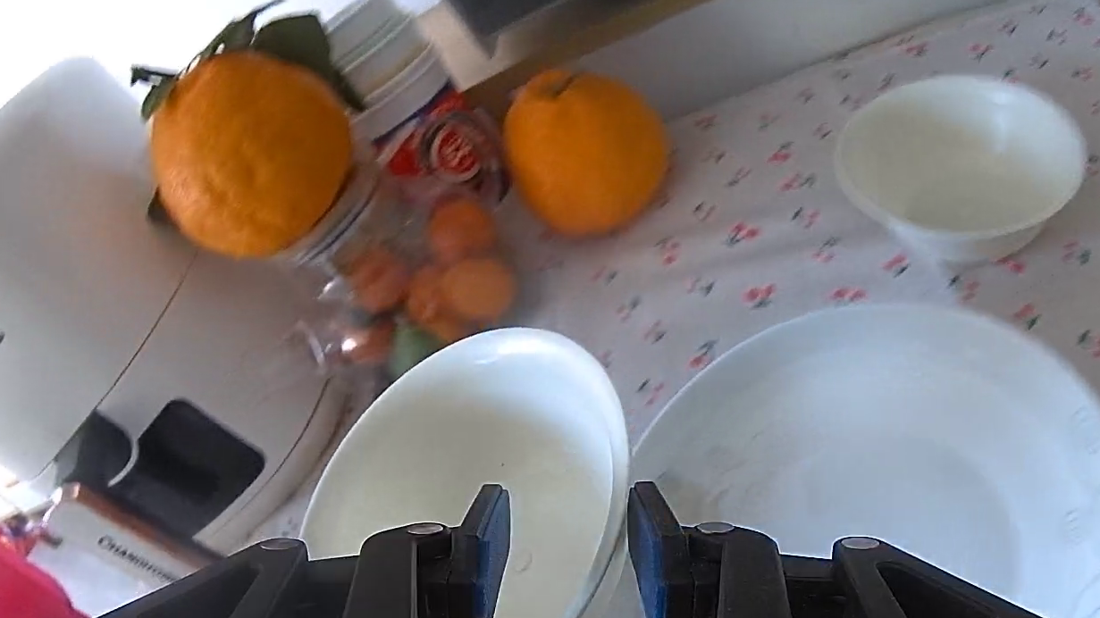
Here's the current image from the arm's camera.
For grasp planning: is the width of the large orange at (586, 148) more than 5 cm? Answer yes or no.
yes
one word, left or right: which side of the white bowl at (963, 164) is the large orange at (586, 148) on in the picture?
left
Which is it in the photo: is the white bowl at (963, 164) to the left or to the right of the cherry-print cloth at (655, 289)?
right
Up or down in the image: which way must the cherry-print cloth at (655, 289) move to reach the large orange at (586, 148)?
up
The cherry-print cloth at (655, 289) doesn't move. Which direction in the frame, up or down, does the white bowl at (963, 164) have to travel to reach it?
down
